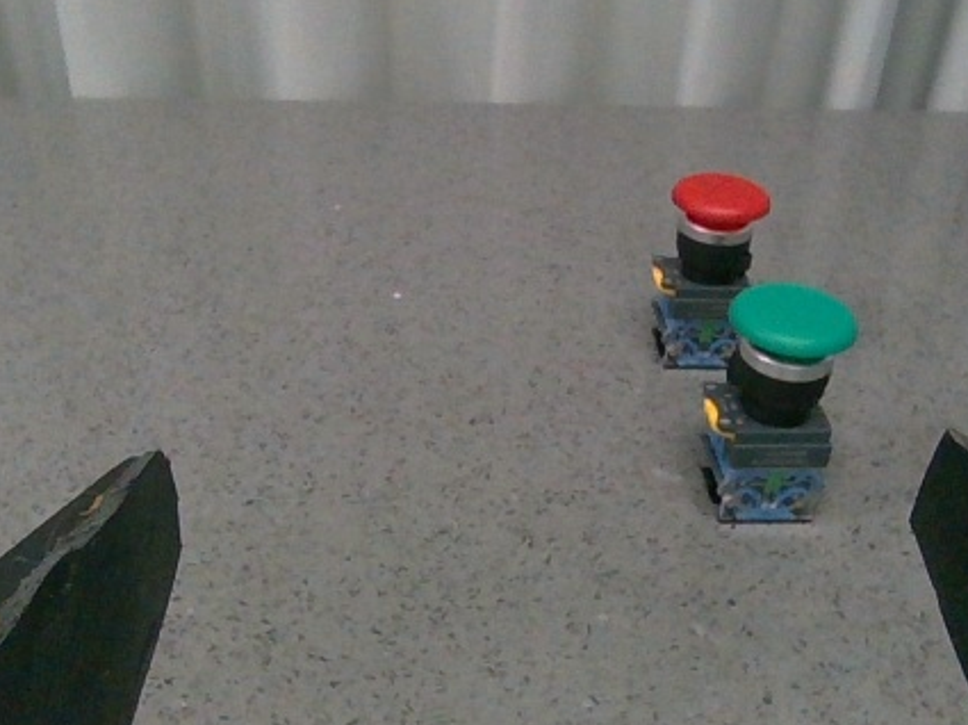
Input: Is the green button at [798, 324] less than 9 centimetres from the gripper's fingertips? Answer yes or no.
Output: No.
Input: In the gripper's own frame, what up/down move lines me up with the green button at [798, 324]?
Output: Down by 7.9 centimetres.
